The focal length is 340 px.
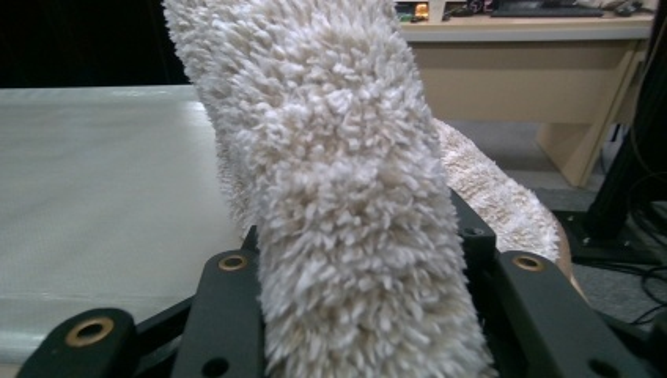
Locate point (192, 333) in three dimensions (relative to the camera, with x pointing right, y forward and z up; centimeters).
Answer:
(-2.2, 5.4, -2.3)

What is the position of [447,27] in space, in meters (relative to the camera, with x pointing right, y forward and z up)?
(0.475, 1.410, 0.667)

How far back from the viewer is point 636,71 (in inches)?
53.63

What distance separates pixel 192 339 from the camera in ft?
0.174

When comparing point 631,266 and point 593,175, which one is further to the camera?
point 593,175

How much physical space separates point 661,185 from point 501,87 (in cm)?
66.4

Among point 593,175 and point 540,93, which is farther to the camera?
point 593,175

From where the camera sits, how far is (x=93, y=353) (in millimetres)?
52

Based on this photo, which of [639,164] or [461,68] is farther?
[461,68]

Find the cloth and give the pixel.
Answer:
(346,197)

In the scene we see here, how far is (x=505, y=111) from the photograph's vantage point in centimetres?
152.9

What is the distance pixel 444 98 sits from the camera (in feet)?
5.050

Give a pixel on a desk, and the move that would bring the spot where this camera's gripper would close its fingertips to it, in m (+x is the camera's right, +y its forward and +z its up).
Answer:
(512, 71), offset (0.753, 1.332, 0.503)

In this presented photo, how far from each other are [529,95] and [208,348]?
1.733 metres

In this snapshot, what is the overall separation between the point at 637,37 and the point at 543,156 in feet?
2.426

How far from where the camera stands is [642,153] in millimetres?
1088

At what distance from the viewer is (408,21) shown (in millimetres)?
1530

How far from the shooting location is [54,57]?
1262mm
